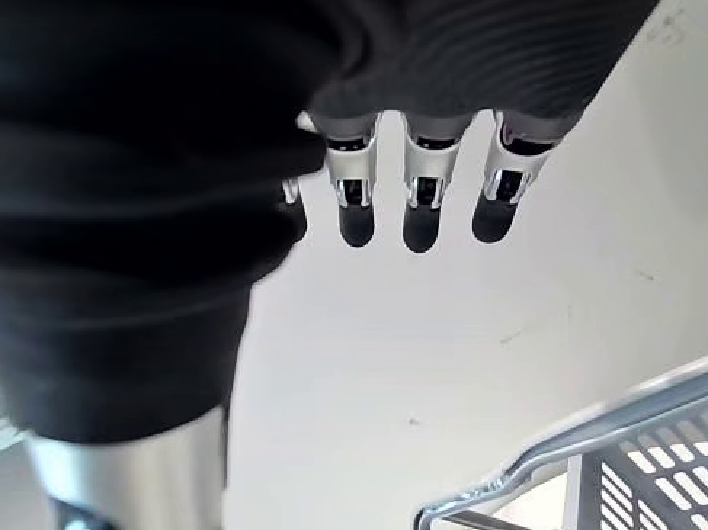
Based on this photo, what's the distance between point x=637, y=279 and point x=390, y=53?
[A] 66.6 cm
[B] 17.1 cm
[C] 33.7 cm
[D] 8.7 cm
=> A
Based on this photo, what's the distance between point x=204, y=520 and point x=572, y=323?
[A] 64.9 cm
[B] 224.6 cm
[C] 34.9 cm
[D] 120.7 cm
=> A
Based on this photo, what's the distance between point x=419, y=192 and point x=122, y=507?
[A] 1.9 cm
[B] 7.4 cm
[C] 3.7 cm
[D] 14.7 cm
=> D
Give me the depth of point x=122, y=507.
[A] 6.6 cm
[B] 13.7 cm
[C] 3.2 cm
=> A
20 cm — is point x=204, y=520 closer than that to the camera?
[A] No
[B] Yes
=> B
